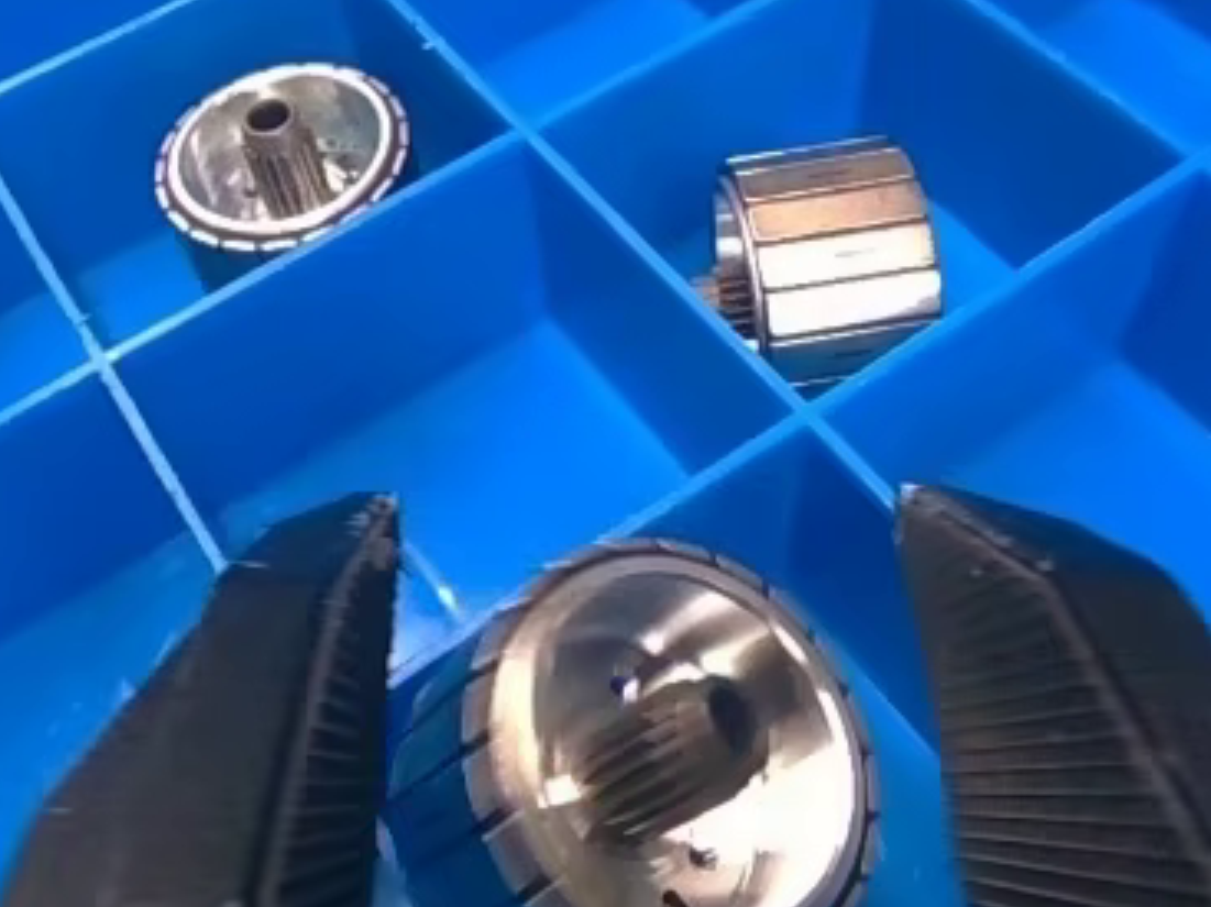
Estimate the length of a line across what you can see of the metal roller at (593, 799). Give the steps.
Actual span ≈ 4.4 cm
Edge pixels: (410, 873), (851, 696)
Span in pixels = √((851 - 410)² + (873 - 696)²) = 475 px
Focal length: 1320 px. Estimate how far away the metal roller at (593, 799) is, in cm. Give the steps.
Distance from the camera = focal length × actual span / span in pixels = 1320 × 4.4 / 475 = 12.2 cm
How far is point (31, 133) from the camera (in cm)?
18.1
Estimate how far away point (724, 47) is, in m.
0.177
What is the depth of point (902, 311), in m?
0.164
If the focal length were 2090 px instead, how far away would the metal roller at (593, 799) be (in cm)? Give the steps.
Distance from the camera = focal length × actual span / span in pixels = 2090 × 4.4 / 475 = 19.4 cm
